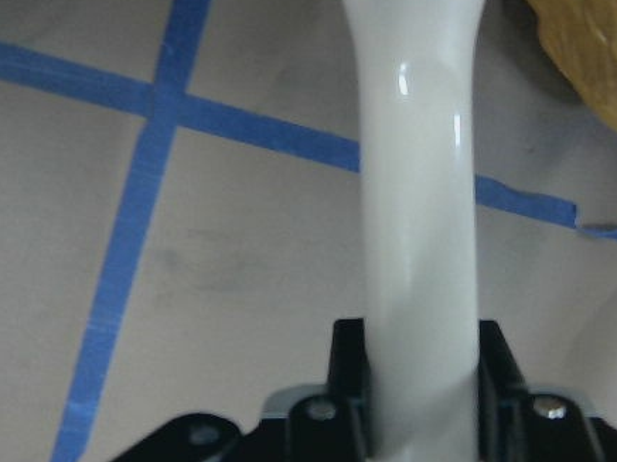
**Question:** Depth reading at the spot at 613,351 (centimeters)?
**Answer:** 26.6

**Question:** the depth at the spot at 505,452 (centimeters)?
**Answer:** 12.0

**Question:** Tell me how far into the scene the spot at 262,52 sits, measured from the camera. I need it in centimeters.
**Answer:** 19.5

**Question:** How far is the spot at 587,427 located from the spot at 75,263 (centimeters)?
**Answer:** 15.5

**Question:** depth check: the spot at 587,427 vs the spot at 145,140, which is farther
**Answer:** spot at 145,140

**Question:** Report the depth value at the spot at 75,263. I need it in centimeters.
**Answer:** 20.6

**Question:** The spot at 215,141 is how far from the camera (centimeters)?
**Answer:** 20.1

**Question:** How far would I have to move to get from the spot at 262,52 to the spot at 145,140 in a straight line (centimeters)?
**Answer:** 4.3

